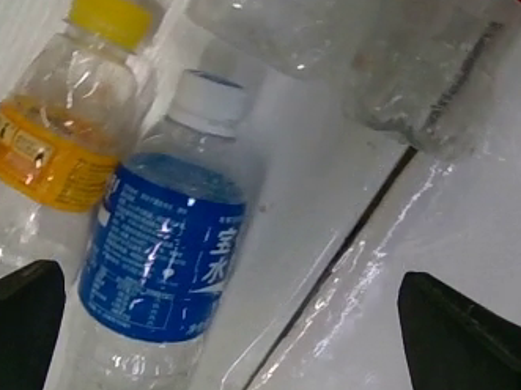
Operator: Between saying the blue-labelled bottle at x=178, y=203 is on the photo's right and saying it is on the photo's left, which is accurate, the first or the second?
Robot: The second.
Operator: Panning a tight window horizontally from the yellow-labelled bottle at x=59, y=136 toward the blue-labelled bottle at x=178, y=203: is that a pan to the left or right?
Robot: Right.
